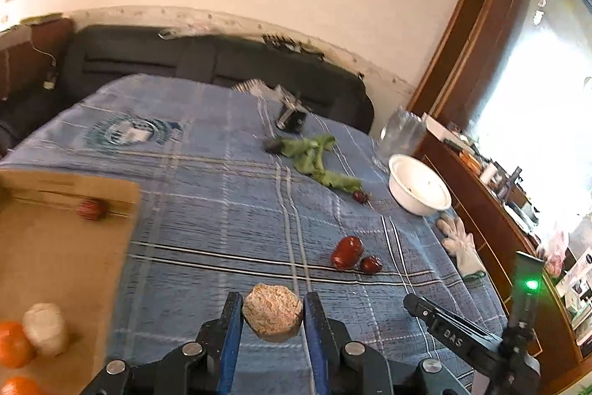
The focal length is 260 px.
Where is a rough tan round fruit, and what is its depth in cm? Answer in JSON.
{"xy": [273, 318], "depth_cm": 11.2}
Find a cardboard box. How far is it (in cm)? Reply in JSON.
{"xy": [65, 252], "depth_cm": 17.1}
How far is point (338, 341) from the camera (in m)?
0.079
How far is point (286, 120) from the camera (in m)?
0.474
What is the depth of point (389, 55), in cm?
118.5
